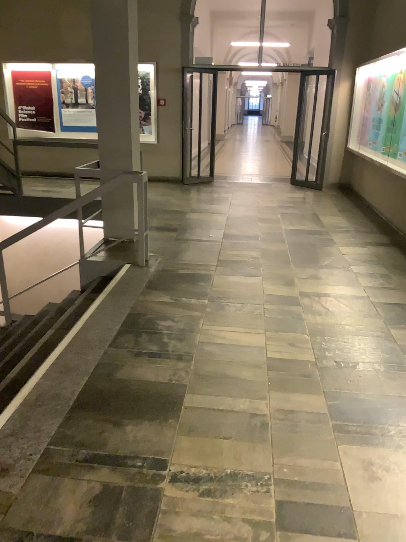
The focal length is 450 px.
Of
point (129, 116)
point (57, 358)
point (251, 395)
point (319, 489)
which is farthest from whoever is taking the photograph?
point (129, 116)

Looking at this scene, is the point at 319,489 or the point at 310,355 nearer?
the point at 319,489

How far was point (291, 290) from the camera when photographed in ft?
12.9

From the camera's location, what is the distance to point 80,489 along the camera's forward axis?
6.06 ft

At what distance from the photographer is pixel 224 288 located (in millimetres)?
3953

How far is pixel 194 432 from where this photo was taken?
7.22 ft

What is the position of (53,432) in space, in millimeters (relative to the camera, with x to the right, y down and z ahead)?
(-715, 798, 2152)

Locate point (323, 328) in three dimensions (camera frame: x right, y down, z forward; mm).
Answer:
(885, 460, 3277)

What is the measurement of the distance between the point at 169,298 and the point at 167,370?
1079mm

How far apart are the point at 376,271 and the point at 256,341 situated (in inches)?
77.5

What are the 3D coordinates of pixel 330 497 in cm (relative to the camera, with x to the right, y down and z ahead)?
(52, 95, 184)

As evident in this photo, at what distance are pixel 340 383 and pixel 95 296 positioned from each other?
2193 mm

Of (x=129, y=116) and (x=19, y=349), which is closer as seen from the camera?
(x=19, y=349)

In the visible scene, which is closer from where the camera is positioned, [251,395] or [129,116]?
[251,395]

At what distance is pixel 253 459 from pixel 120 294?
6.78 ft

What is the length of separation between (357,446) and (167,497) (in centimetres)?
93

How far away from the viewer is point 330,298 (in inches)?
149

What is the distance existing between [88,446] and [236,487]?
0.70 metres

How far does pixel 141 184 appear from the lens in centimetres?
445

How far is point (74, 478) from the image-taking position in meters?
1.90

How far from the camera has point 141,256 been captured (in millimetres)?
4465

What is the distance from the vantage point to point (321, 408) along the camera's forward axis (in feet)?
7.84

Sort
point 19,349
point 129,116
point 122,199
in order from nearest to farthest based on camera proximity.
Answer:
1. point 19,349
2. point 122,199
3. point 129,116
